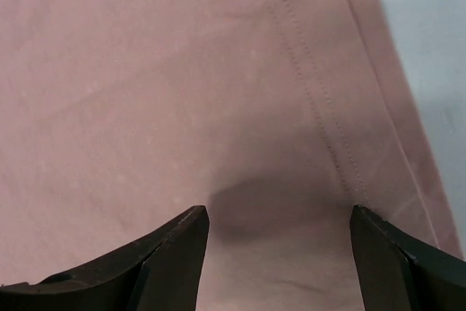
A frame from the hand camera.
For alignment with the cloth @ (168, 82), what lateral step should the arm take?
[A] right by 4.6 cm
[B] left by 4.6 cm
[B]
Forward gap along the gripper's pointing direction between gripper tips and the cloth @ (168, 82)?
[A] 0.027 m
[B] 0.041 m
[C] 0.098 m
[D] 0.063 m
[B]
